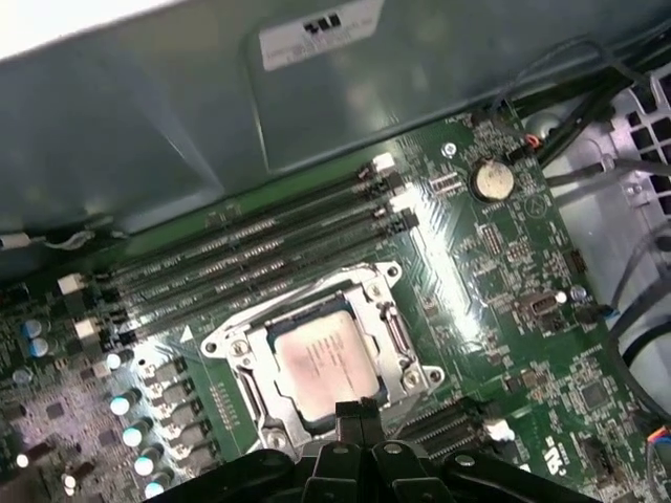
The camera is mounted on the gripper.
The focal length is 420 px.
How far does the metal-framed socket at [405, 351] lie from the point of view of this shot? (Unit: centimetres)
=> About 19.9 centimeters
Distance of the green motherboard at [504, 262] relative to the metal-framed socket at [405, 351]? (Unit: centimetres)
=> About 7.0 centimeters
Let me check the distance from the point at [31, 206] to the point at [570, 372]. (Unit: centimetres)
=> About 24.6 centimeters
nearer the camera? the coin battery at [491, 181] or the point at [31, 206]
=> The point at [31, 206]
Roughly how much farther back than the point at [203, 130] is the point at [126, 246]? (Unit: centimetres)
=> About 7.0 centimeters
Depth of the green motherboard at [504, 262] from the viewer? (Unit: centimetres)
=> About 21.3 centimeters
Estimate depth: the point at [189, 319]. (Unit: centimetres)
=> About 19.5 centimeters
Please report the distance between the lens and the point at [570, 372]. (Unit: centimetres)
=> About 21.3 centimeters
